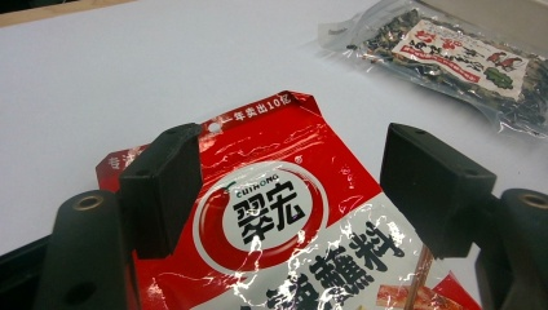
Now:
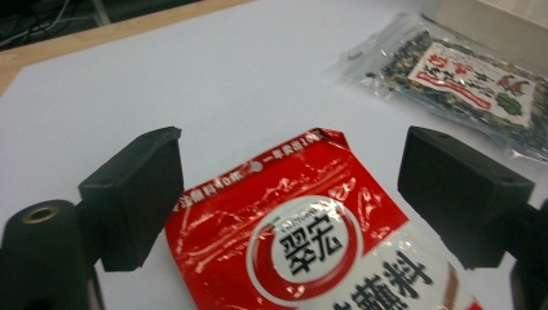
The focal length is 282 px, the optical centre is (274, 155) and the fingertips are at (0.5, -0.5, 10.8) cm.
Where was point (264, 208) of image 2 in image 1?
[219, 172]
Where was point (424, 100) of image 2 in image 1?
[408, 72]
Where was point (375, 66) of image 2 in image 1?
[357, 39]
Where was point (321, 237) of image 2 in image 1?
[281, 204]
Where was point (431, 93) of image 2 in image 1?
[415, 65]
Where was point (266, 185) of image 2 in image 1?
[224, 147]
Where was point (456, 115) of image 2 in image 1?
[443, 87]
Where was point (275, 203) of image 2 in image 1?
[233, 167]
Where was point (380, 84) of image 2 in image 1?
[361, 56]
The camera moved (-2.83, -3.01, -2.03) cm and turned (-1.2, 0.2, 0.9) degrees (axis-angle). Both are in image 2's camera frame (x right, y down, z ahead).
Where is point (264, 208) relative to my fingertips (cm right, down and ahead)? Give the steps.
Same point in image 1: (219, 172)
Lens distortion: small
Corrected for the turn = (219, 172) rotated by (1.2, -0.2, -0.9) degrees = (218, 167)
Shift in x = 218 − 264 = -46 px
Pixels from centre = 218 − 274 = -56 px
Depth = (focal length × move right − pixels from centre × move ahead) / shift = (282 × (-2.83) − (-56) × (-2.03)) / (-46) = (-798.06 − 113.68) / (-46) = -911.74 / (-46) = 19.8 cm
Right of the camera = (x − centre x) × depth / focal length = (264 − 274) × 19.8 / 282 = -0.7 cm
Down from the camera = (y − centre y) × depth / focal length = (208 − 155) × 19.8 / 282 = 3.7 cm
From the fingertips = (right, down, depth) − fingertips = (-0.7, 3.7, 19.8) − (0.5, -0.5, 10.8) = (-1.2, 4.2, 9.0) cm
Would closing now pinch that exact spot? no
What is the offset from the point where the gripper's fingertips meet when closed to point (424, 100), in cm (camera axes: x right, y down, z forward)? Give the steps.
Same point in image 1: (408, 72)
Lens distortion: small
Corrected for the turn = (408, 72) rotated by (1.2, -0.2, -0.9) degrees = (406, 64)
Shift in y = 64 − 100 = -36 px
Pixels from centre = 64 − 155 = -91 px
Depth = (focal length × move down − pixels from centre × move ahead) / shift = (282 × (-3.01) − (-91) × (-2.03)) / (-36) = (-848.82 − 184.73) / (-36) = -1033.55 / (-36) = 28.7 cm
Right of the camera ≈ 15.5 cm
Down from the camera ≈ -5.7 cm
From the fingertips = (right, down, depth) − fingertips = (15.5, -5.7, 28.7) − (0.5, -0.5, 10.8) = (15.0, -5.2, 17.9) cm
Would closing now pinch that exact spot? no
